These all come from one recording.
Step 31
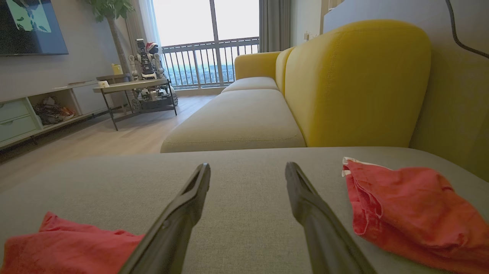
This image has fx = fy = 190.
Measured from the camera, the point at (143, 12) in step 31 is 3.38 meters away.
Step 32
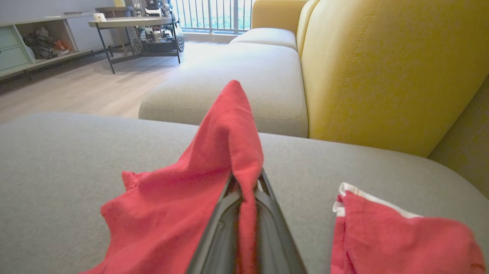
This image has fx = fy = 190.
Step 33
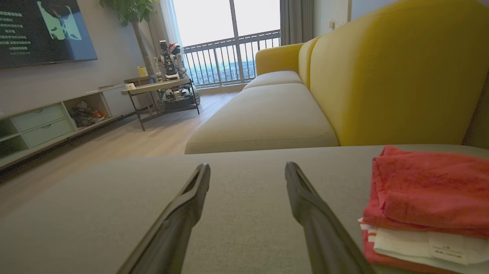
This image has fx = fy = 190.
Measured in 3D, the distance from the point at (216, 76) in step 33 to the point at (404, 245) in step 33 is 4.31 meters.
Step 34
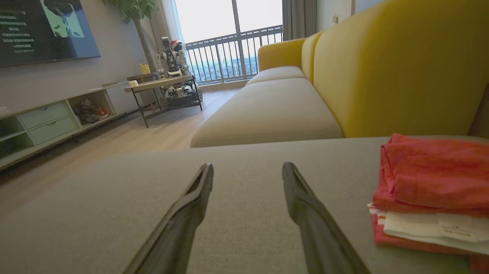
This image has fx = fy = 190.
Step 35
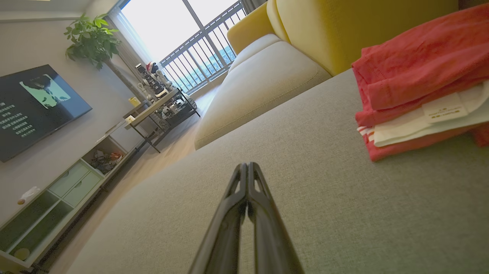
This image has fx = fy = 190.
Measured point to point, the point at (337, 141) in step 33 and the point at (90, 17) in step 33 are 3.41 meters apart.
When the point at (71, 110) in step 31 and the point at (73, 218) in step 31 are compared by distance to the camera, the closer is the point at (73, 218) in step 31.
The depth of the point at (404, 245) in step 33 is 0.18 meters.
